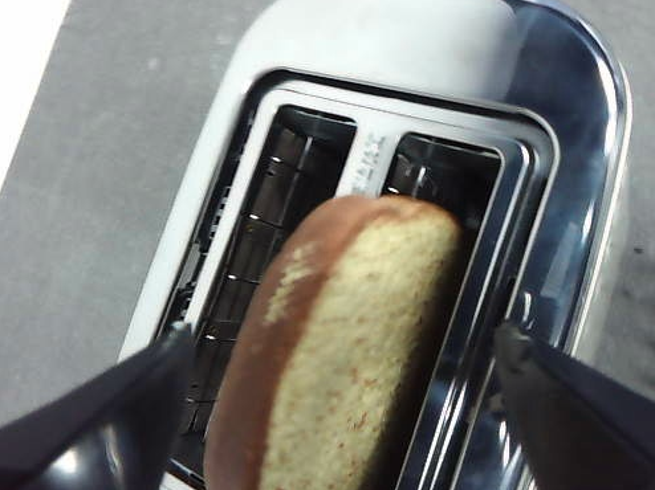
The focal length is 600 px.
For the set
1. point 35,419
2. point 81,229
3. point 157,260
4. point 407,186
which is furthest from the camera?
point 81,229

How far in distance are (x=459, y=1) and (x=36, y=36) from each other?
487 millimetres

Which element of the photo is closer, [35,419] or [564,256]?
[35,419]

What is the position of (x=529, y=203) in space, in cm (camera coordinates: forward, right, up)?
(18.1, 6.2, 1.3)

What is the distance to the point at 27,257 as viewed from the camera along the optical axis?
54.0cm

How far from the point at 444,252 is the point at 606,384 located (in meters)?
0.095

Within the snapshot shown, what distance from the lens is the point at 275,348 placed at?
0.161 meters

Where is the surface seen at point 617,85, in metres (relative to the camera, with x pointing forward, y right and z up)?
(0.179, 0.088, 0.049)

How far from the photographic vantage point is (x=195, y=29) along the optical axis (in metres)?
0.495

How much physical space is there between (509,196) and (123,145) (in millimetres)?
401

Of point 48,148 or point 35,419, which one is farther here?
point 48,148

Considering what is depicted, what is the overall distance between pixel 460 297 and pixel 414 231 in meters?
0.026

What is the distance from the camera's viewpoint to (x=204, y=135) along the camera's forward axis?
243 mm

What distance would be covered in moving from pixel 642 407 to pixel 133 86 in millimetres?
499

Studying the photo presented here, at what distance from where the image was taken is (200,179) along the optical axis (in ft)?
0.786

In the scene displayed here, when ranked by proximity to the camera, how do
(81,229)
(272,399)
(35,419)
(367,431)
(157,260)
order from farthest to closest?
(81,229), (157,260), (367,431), (272,399), (35,419)

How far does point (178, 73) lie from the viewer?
0.495 meters

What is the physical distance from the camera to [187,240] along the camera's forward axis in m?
0.238

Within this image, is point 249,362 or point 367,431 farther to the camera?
point 367,431

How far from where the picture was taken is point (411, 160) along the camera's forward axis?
0.686 ft

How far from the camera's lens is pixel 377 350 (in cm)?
17.9

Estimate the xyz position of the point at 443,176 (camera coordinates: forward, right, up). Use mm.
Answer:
(209, 41, 24)
